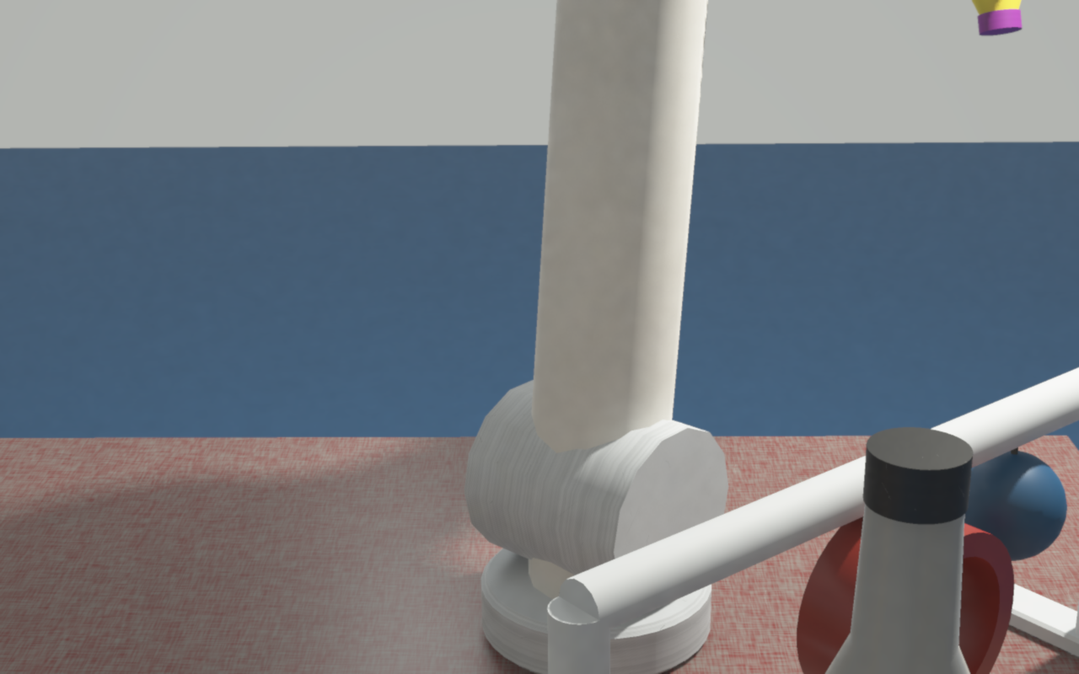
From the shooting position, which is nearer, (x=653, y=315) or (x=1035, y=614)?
(x=653, y=315)

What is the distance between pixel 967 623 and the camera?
29.24 inches

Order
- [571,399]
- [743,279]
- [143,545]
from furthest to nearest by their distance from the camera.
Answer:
[743,279], [143,545], [571,399]

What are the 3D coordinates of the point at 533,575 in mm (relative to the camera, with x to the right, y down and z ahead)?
(-4, 139, 913)

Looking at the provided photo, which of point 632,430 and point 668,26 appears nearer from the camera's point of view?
point 668,26

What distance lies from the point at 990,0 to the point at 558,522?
1.724 feet

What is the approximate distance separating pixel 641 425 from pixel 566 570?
97 millimetres

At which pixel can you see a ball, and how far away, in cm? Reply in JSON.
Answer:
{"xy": [1017, 503], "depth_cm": 77.3}

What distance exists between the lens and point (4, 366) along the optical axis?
3.199 meters

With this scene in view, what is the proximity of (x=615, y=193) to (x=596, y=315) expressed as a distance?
0.067 meters

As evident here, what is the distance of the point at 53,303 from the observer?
3570 millimetres

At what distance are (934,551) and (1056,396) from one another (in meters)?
0.376

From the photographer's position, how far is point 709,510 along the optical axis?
90.1 centimetres

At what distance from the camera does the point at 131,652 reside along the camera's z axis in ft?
3.009

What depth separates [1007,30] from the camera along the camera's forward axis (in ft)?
3.693

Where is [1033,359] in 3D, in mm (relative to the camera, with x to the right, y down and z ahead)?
(1005, 45, 3175)

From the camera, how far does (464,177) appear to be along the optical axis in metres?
4.629

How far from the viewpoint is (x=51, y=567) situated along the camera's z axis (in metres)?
1.016
